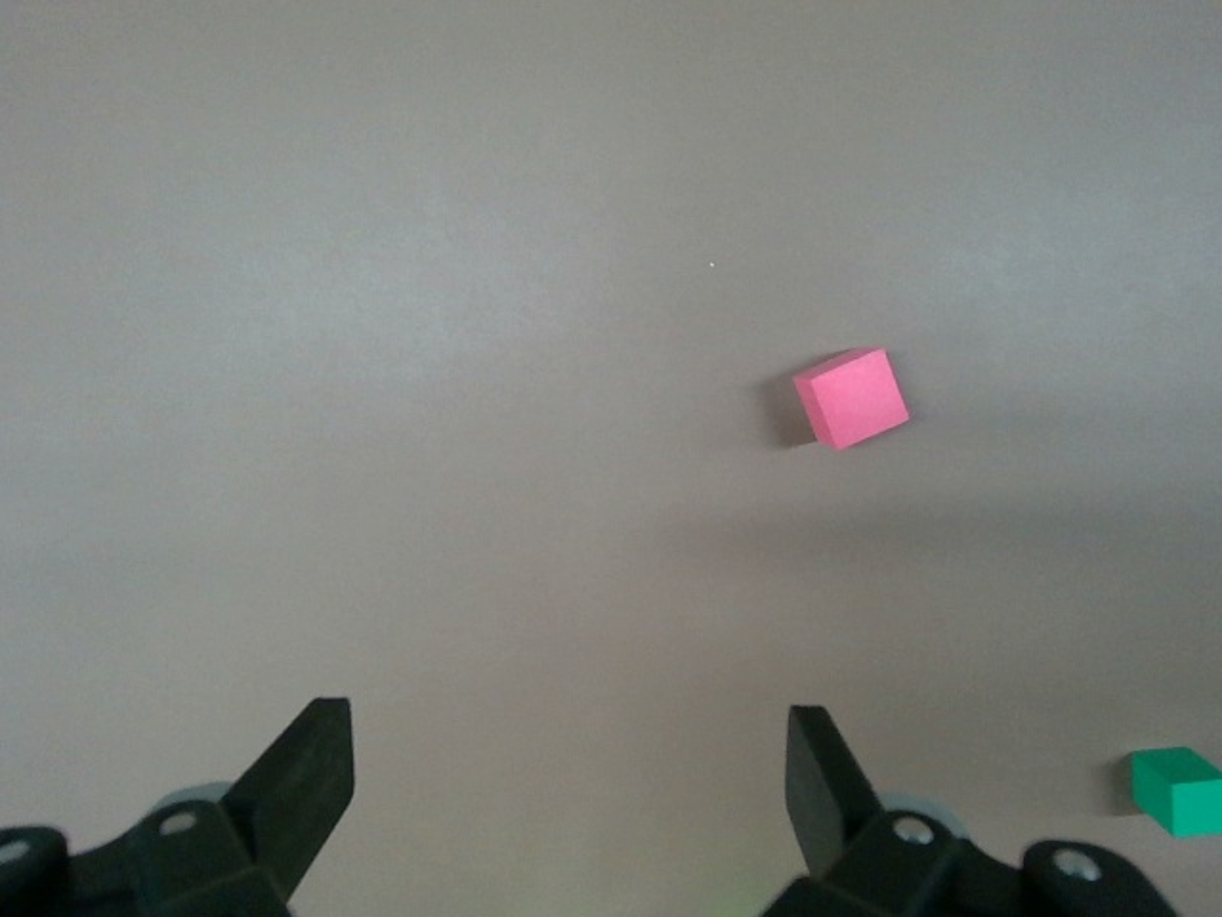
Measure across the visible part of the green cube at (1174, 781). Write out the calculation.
True span ≈ 7.3 cm
Opposite edges: (1174, 747), (1174, 835)
Apparent span = 835 - 747 = 88 px
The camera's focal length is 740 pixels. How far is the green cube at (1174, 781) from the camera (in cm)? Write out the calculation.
Distance from the camera = focal length × true span / apparent span = 740 × 7.3 / 88 = 61.4 cm
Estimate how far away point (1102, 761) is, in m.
0.66
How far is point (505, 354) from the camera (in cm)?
61.8
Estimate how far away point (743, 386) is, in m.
0.62
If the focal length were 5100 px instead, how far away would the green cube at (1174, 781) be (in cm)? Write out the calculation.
Distance from the camera = focal length × true span / apparent span = 5100 × 7.3 / 88 = 423.1 cm
